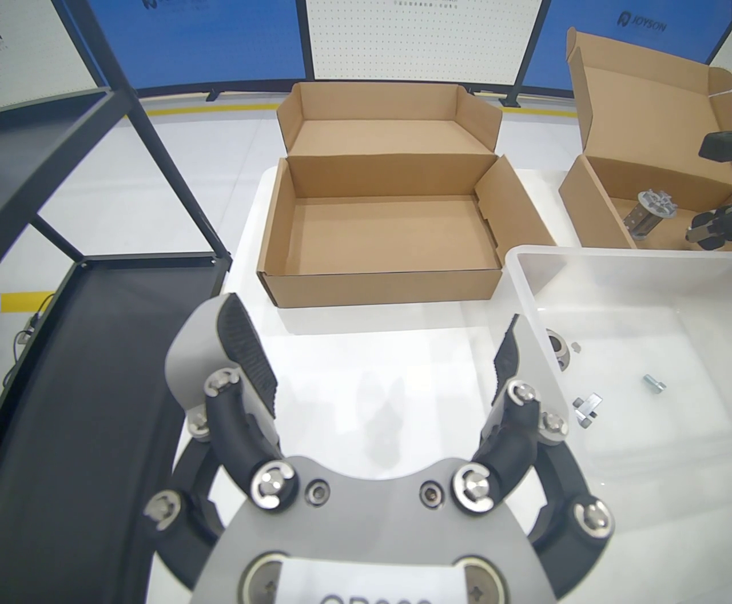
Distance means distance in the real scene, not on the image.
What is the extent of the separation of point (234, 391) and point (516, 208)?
38.5 cm

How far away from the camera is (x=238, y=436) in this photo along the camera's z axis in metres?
0.073

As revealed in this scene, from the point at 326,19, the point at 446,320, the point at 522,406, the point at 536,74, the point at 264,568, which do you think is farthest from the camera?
the point at 536,74

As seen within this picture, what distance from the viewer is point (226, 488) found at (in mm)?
232

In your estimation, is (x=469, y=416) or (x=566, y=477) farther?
(x=469, y=416)

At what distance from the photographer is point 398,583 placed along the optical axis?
0.047 meters

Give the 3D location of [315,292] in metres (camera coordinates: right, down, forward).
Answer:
(-0.049, -0.012, 0.296)

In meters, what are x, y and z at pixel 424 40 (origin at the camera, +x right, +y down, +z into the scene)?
(0.349, -1.467, 1.440)

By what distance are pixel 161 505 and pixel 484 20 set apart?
217.9cm

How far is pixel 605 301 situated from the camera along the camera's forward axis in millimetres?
321

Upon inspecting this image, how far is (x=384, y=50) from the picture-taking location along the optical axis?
1472 mm

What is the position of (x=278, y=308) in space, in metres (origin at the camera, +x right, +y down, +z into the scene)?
(-0.098, 0.005, 0.323)

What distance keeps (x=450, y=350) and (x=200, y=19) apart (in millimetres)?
2063

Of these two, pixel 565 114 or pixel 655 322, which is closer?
pixel 655 322

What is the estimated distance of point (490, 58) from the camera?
4.980 feet

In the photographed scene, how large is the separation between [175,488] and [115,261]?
0.685 meters

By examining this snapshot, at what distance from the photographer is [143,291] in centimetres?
52.1

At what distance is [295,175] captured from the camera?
0.387 meters

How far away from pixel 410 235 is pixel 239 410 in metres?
0.352

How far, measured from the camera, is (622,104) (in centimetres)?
40.7

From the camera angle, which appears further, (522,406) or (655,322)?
(655,322)

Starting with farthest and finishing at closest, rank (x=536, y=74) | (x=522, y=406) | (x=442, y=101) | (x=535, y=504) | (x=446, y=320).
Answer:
1. (x=536, y=74)
2. (x=442, y=101)
3. (x=446, y=320)
4. (x=535, y=504)
5. (x=522, y=406)

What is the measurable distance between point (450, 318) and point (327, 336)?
144 mm
